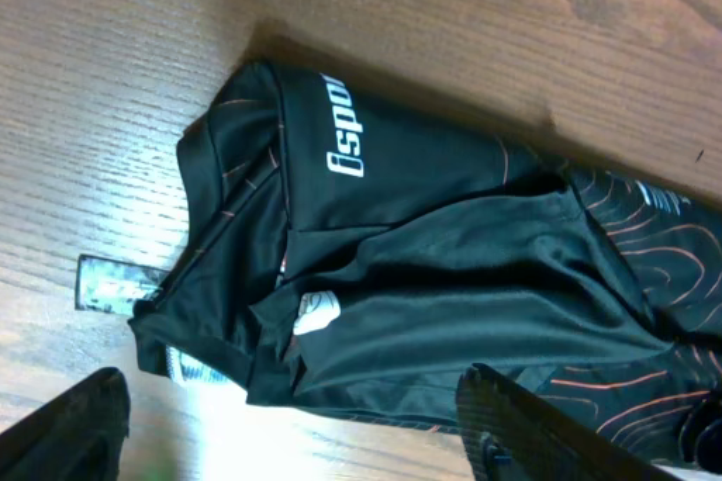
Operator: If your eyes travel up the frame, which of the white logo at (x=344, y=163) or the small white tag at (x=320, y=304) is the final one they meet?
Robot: The white logo
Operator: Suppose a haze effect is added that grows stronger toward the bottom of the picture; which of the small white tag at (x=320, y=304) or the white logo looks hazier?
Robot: The small white tag
